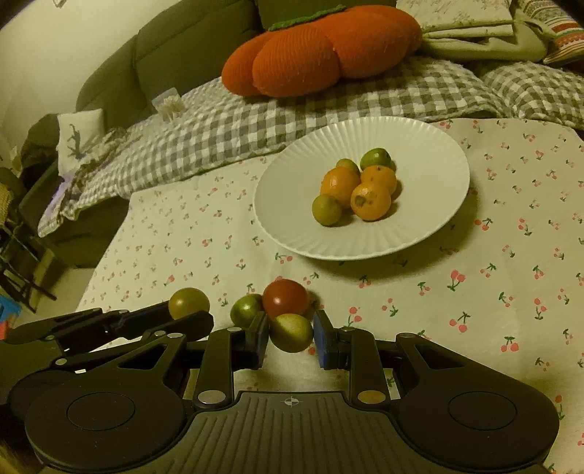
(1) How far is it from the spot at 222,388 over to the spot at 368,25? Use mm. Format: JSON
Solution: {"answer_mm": 414}
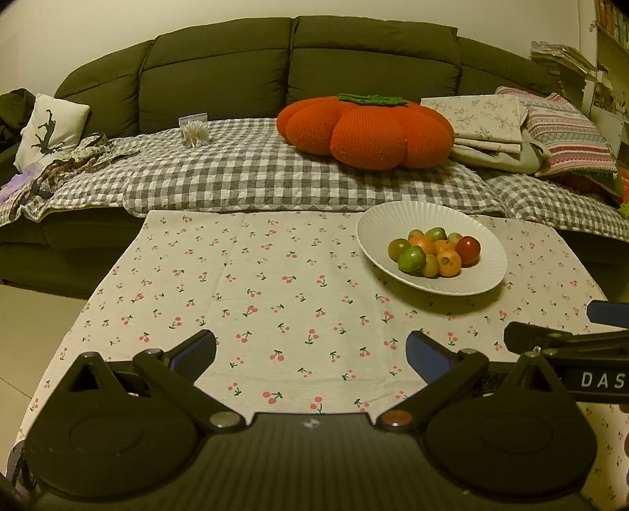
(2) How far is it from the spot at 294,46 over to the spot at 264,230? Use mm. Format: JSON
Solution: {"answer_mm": 776}
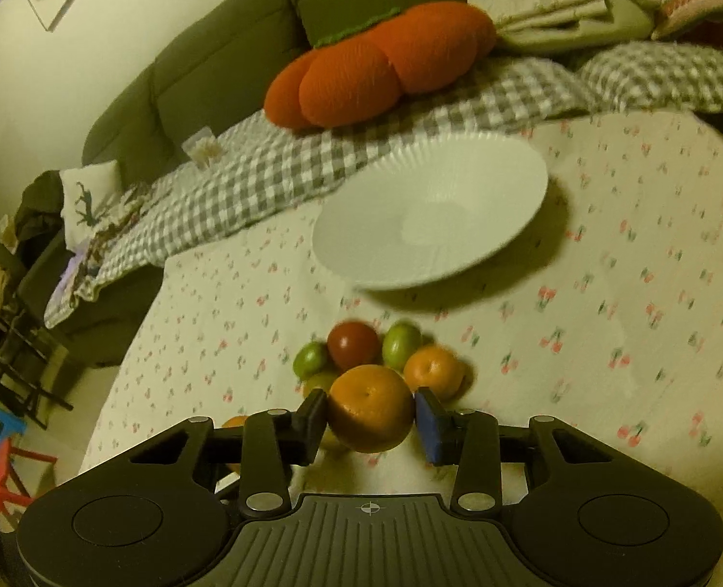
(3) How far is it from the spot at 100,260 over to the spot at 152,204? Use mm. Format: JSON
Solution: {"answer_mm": 212}
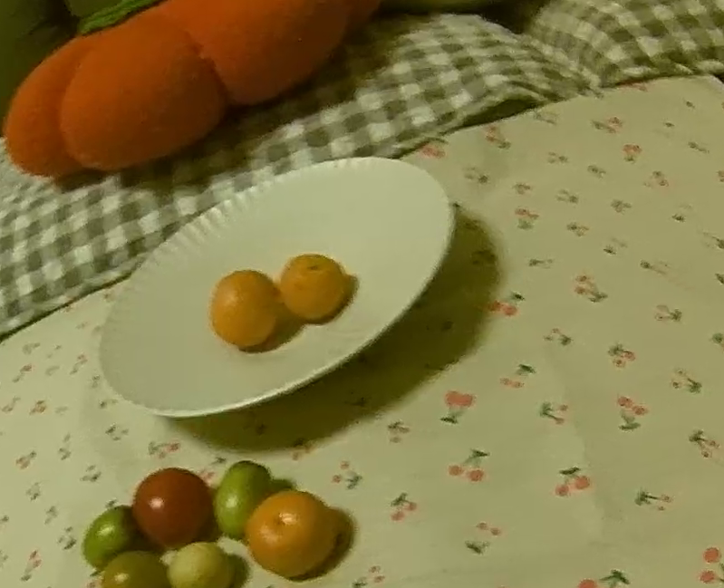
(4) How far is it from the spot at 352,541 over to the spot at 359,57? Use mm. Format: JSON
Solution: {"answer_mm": 408}
